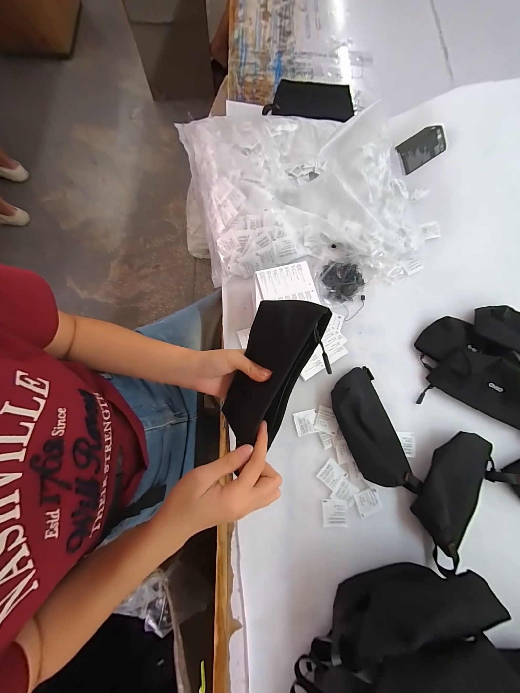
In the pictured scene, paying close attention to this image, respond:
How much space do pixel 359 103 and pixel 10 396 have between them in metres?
0.955

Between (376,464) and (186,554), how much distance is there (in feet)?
1.652

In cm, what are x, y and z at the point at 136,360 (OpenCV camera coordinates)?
(-17.4, 1.9, 33.7)

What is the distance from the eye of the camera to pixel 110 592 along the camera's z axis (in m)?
0.248

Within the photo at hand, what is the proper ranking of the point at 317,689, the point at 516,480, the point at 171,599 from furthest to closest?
the point at 171,599
the point at 516,480
the point at 317,689

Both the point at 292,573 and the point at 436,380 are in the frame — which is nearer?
the point at 292,573

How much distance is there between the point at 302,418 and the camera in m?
0.422

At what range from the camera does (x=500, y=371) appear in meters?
0.426

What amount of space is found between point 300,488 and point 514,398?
41.3 cm

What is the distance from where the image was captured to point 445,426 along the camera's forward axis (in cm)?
43.0

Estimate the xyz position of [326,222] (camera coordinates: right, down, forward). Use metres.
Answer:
(0.126, -0.235, 0.456)

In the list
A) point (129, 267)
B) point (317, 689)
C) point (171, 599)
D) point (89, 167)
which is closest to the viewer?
point (317, 689)

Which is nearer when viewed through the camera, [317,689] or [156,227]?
[317,689]

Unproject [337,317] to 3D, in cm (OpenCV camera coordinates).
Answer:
(15.1, -5.7, 46.9)

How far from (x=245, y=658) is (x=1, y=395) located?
47.8cm

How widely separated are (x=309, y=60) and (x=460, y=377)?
0.895m

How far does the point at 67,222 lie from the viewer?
138.3 cm

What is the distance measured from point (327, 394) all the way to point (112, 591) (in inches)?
14.76

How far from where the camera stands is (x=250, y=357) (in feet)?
0.958

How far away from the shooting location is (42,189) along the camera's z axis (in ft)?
4.564

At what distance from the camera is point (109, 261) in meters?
1.294

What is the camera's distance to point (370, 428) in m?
0.395

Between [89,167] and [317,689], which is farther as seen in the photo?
[89,167]
